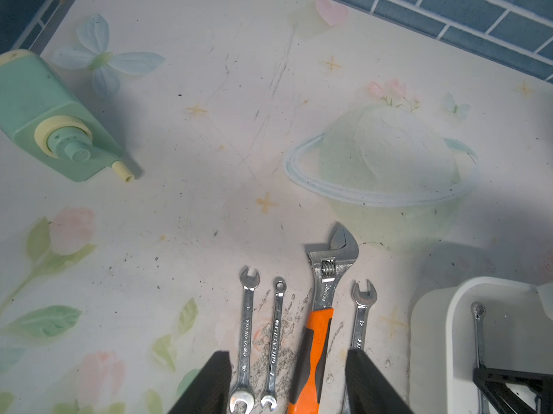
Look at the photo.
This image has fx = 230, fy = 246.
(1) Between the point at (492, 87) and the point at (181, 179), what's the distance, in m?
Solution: The estimated distance from the point at (181, 179) to the point at (492, 87) is 0.485 m.
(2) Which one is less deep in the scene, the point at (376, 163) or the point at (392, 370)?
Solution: In the depth comparison of the point at (376, 163) and the point at (392, 370), the closer one is the point at (392, 370).
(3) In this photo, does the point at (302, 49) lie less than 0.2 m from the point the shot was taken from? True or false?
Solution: false
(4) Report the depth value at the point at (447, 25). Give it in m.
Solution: In camera coordinates, the point at (447, 25) has a depth of 0.388 m.
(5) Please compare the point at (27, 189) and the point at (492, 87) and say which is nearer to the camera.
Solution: Comparing the point at (27, 189) and the point at (492, 87), the smaller distance from the camera belongs to the point at (27, 189).
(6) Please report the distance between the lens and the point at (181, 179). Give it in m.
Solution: From the look of it, the point at (181, 179) is 0.263 m from the camera.
